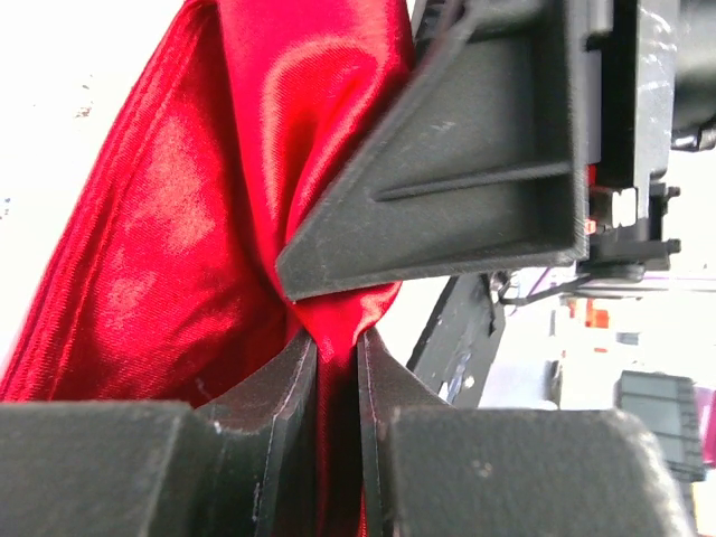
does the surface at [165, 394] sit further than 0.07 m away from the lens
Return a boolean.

true

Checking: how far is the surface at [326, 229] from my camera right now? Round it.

approx. 0.11 m

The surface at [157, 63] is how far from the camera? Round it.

approx. 0.11 m

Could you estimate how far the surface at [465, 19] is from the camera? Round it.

approx. 0.10 m

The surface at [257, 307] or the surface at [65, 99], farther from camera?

the surface at [257, 307]

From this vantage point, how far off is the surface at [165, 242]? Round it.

approx. 0.12 m

